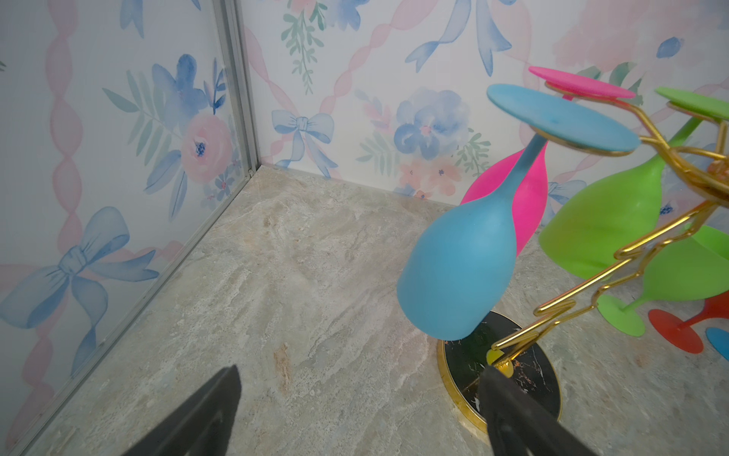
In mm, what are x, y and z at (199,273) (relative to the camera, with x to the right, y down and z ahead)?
(-244, 56, 391)

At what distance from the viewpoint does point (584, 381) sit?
360 mm

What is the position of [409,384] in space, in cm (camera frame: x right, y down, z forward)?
(6.5, 17.9, 32.6)

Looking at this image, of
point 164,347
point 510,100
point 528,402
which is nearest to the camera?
point 528,402

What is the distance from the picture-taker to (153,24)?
0.338m

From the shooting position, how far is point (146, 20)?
0.328 metres

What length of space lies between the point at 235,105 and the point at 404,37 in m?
0.356

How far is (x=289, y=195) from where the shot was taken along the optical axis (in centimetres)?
54.4

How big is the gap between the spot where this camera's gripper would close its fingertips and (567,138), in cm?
13.0

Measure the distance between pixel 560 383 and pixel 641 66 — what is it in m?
0.496

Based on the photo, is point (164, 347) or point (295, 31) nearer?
point (164, 347)

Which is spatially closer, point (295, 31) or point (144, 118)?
point (144, 118)

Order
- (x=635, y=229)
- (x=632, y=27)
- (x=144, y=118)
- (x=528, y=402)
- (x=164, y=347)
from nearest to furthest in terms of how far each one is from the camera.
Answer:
(x=528, y=402) < (x=635, y=229) < (x=164, y=347) < (x=144, y=118) < (x=632, y=27)

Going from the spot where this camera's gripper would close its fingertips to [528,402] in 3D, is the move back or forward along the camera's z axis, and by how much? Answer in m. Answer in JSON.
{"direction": "back", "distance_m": 0.021}

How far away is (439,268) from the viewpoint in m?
0.187

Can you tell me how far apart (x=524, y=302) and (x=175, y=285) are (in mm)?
558

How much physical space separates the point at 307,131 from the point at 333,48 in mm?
166

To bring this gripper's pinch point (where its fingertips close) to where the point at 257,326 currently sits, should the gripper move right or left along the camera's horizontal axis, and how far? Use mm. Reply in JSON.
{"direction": "left", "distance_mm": 137}

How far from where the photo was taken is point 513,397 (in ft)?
0.245

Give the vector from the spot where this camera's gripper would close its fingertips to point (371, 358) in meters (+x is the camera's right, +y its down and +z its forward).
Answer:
(0.018, 0.103, 0.247)

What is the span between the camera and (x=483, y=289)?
180mm

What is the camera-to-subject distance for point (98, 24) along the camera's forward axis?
0.275 metres

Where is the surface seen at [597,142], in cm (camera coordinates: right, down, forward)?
(10.6, -3.8, 11.3)

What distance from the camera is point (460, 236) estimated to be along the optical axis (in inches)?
6.95

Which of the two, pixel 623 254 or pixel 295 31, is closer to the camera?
pixel 623 254

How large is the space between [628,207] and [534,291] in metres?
0.251

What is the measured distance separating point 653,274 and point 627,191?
24.5 centimetres
